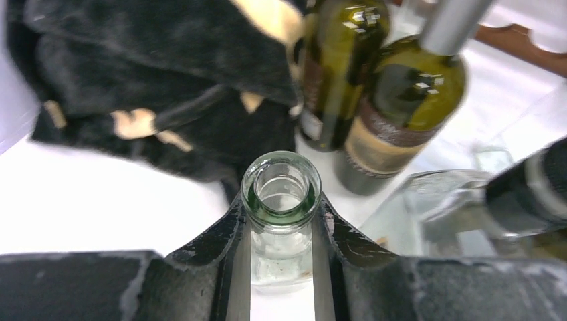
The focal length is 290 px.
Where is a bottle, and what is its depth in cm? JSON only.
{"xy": [414, 87], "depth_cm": 19.6}
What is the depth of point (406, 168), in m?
0.386
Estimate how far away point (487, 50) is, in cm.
47.3
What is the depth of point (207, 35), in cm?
24.4
